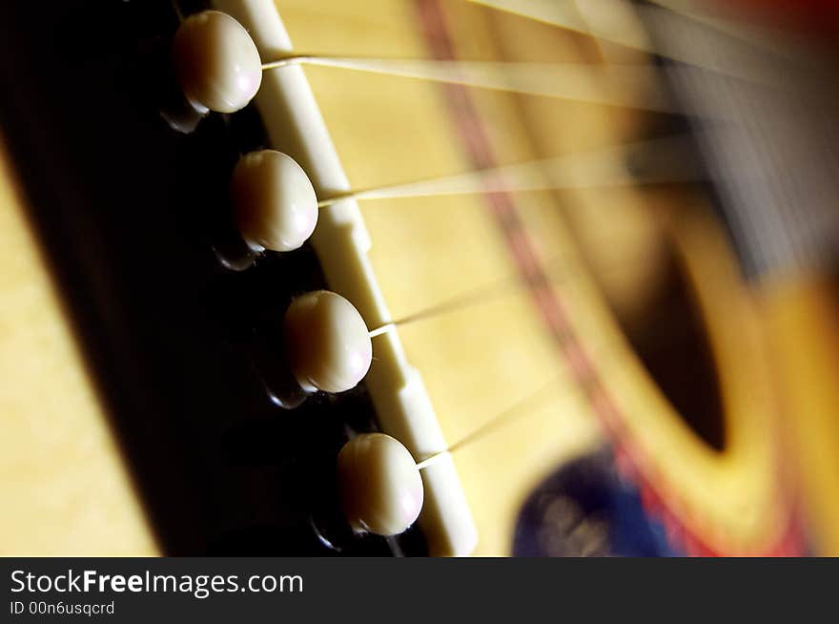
The sound hole lies at roughly 9.6 inches from the camera.
Looking through the camera, pixel (116, 233) is about 6.7 inches away.
Given pixel (335, 89) and pixel (783, 295), the farther one from the lens is pixel (783, 295).
Pixel (783, 295) and the sound hole seen at (681, 355) are 2.1 inches apart.
Looking through the camera, pixel (137, 283) is about 6.7 inches away.
